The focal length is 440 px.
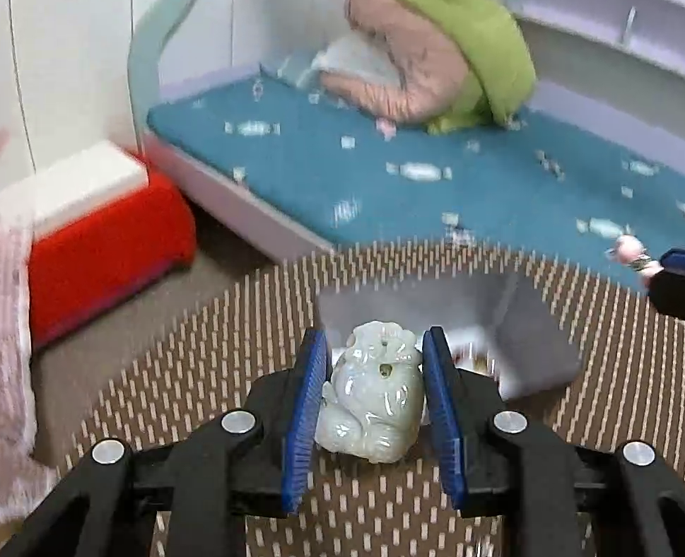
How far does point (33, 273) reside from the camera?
88.7 cm

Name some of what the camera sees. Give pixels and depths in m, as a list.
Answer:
- grey metal box [522, 335]: 0.282 m
- pale green jade pendant [371, 391]: 0.114 m

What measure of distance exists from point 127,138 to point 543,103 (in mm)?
1564

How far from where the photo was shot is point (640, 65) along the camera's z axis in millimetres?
1141

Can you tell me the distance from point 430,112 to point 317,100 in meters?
0.41

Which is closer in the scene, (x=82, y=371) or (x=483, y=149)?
(x=82, y=371)

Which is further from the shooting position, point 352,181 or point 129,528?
point 352,181

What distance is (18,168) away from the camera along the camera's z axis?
3.329 feet

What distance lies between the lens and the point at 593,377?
0.29m

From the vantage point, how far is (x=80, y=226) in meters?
0.96

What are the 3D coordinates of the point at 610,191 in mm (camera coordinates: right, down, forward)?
(786, -241, 1082)

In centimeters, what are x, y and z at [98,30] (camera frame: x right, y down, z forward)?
(-75.0, -70.7, 98.8)

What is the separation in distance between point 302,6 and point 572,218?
1.33 m

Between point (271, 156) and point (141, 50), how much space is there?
0.60 meters

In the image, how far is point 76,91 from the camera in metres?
1.05

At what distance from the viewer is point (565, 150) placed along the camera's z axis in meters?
1.26

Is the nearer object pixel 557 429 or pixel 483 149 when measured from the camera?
pixel 557 429

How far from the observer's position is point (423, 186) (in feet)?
3.37
